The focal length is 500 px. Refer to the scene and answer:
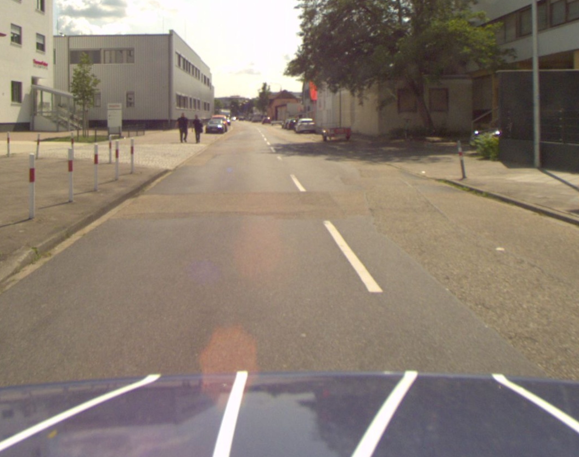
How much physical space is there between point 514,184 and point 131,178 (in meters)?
9.18

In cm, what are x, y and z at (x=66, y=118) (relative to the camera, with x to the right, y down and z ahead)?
(-2039, -983, 4277)

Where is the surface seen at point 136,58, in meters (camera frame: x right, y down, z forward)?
(-16.82, -18.38, 50.93)

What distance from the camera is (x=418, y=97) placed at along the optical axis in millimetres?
30330

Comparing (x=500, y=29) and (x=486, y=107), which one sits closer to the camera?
(x=500, y=29)

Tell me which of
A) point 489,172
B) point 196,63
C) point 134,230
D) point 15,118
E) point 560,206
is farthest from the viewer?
point 196,63

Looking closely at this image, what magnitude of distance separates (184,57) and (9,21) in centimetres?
2642

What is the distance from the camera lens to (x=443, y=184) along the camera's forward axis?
40.5 feet

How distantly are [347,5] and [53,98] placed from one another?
32.7 meters

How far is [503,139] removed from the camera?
16083mm

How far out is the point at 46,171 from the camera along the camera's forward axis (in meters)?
13.5

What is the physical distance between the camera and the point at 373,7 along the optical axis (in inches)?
1091

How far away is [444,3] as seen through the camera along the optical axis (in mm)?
24679

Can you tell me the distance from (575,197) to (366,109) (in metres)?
26.7

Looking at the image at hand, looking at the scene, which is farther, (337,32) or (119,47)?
(119,47)

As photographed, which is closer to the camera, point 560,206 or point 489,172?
point 560,206

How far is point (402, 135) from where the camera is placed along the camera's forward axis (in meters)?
30.3

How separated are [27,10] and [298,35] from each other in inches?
929

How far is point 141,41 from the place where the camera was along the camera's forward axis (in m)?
50.5

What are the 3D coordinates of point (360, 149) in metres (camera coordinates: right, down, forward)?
(3.38, -3.96, 24.56)

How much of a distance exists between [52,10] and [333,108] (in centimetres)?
2932

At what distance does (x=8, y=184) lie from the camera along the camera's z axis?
442 inches

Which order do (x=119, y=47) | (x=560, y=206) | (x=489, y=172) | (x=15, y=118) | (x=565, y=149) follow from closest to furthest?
(x=560, y=206) → (x=565, y=149) → (x=489, y=172) → (x=15, y=118) → (x=119, y=47)
